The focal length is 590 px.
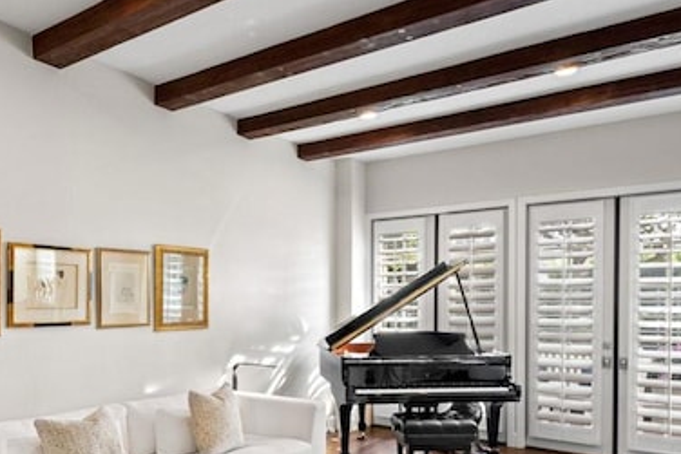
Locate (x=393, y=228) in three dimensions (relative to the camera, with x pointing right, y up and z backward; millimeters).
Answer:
(561, -37, -6569)

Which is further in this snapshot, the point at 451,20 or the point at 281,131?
the point at 281,131

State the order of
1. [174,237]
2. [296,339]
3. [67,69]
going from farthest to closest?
[296,339], [174,237], [67,69]

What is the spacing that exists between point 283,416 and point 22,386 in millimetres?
1749

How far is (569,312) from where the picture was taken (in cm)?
554

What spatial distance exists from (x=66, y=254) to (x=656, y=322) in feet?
15.4

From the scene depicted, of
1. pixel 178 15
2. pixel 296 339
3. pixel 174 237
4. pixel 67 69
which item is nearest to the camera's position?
pixel 178 15

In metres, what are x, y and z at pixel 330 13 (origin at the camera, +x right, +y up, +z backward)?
(-0.07, 1.17, -3.41)

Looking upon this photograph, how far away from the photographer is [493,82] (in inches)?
161

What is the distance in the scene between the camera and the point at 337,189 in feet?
21.5

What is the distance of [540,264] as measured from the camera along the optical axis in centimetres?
576

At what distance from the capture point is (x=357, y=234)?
6.52 m

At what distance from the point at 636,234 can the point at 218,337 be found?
368 centimetres

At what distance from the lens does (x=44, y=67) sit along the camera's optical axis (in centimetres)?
354

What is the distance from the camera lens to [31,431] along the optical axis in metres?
2.93

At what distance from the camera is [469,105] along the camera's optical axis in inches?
199

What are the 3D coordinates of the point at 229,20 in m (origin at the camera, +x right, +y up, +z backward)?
(-0.64, 1.16, -3.42)

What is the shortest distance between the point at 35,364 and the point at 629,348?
4.71m

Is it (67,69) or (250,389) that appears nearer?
(67,69)

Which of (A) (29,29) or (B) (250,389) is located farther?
(B) (250,389)

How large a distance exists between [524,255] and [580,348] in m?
0.98

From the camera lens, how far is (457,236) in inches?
243

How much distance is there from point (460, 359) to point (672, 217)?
7.06ft
